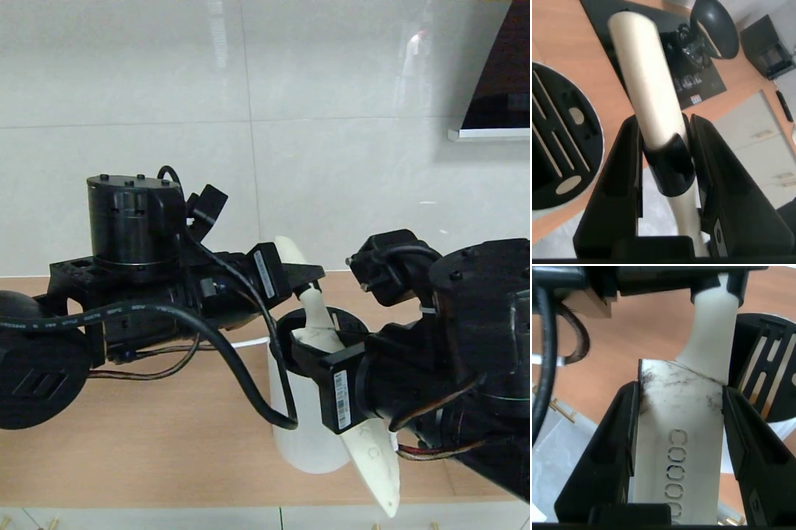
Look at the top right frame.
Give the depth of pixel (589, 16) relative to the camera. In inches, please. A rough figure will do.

Approximately 24in.

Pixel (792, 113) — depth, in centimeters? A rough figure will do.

Approximately 207cm.

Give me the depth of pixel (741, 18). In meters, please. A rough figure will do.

Approximately 1.68m.

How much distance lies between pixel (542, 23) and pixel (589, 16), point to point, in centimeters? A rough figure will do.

Approximately 15cm.

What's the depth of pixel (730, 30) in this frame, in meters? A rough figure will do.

Approximately 1.04m.

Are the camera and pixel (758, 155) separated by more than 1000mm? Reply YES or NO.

YES.

